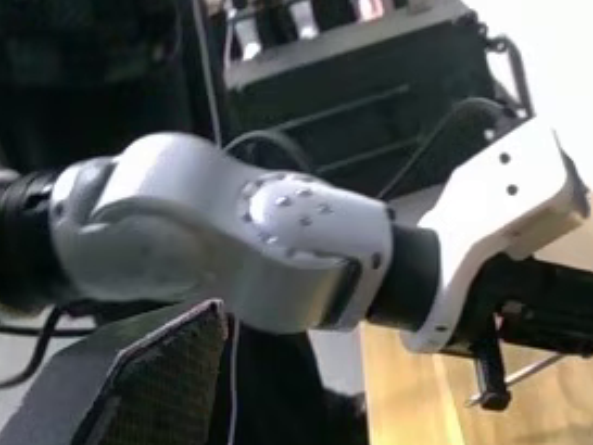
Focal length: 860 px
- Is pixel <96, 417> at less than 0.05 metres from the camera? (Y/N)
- N
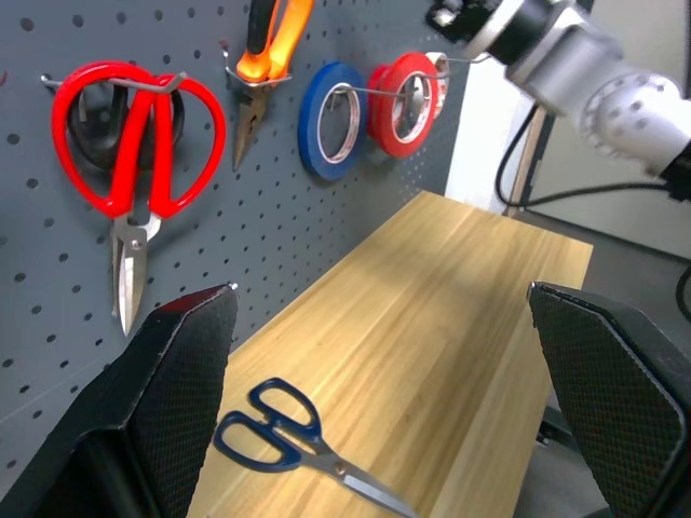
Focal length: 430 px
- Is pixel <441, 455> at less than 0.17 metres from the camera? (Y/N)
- N
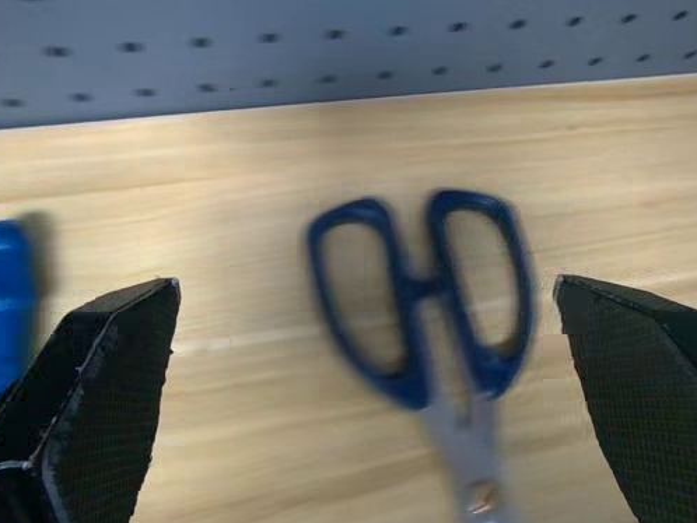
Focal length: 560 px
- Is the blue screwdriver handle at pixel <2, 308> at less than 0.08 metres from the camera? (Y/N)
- N
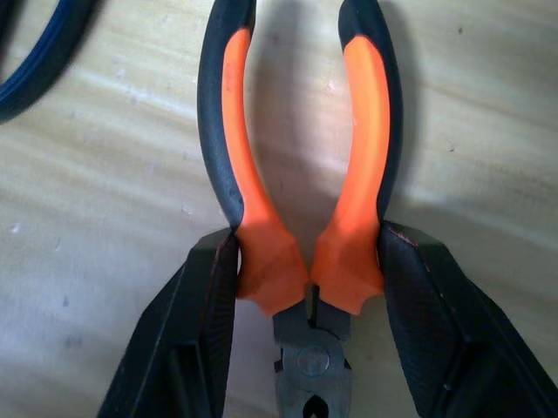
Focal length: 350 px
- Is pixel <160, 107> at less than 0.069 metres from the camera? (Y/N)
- N
